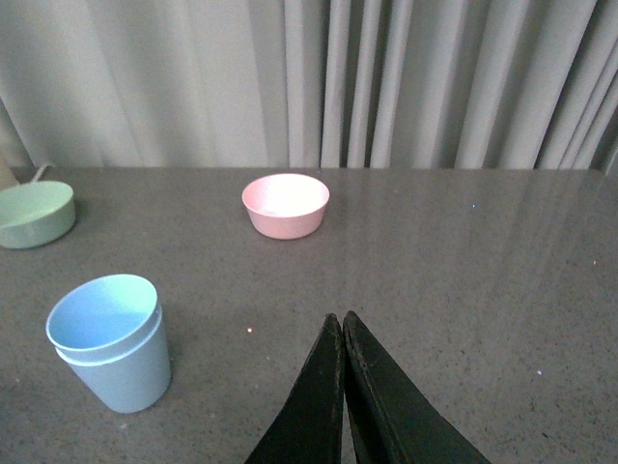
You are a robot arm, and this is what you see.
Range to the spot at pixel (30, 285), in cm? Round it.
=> Approx. 44 cm.
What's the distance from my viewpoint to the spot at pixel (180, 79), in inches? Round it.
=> Approx. 25 in.
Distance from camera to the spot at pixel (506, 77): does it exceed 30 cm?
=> Yes.
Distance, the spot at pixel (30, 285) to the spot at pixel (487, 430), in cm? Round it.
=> Approx. 50 cm.
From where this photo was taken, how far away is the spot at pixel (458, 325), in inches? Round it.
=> Approx. 16 in.
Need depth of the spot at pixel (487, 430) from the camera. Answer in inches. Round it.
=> Approx. 12 in.
